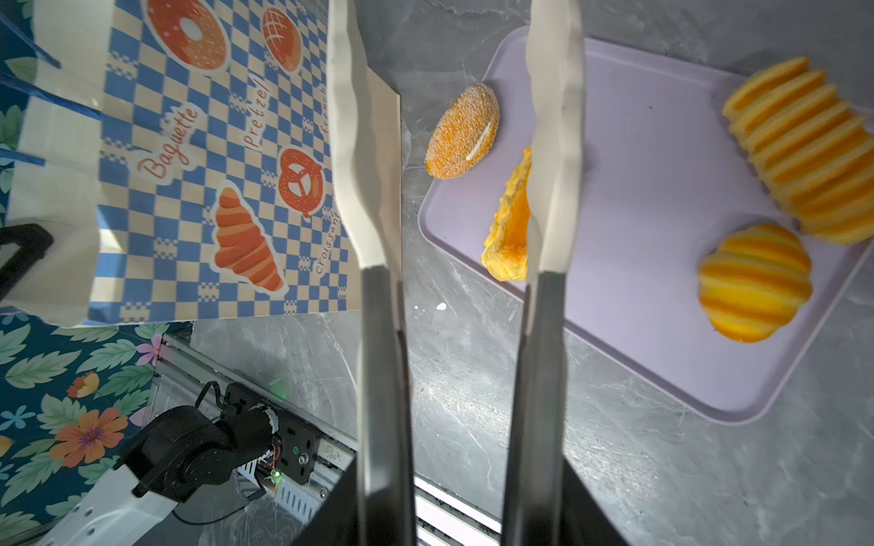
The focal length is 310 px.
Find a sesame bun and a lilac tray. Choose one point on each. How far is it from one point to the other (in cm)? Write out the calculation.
Sesame bun: at (462, 137), depth: about 33.2 cm
Lilac tray: at (672, 190), depth: about 30.0 cm
Gap across the image: about 21.2 cm
Depth gap = 33.2 - 30.0 = 3.2 cm
Distance = sqrt(gap across the image^2 + depth gap^2) = sqrt(21.2^2 + 3.2^2) = 21.4 cm
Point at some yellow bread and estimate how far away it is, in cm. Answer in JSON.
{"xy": [754, 277], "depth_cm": 23.4}
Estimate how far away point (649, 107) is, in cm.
31.5
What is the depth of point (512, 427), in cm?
6.8
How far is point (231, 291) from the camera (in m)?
0.21
